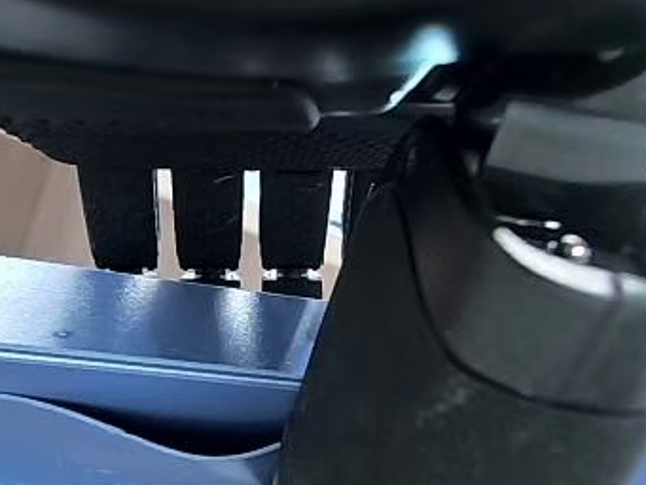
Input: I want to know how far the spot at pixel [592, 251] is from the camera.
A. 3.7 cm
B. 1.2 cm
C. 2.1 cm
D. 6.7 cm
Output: D
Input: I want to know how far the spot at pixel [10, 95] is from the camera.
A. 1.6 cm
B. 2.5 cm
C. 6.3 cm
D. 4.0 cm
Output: C
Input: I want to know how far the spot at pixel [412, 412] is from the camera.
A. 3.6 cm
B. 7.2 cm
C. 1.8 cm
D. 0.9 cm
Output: B
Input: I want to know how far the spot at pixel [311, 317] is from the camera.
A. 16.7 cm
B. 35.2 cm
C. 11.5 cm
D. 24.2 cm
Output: C
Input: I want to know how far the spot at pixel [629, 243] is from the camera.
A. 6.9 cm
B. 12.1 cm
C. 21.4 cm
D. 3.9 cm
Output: A
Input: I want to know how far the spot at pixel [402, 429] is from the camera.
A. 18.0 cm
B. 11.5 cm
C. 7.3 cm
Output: C
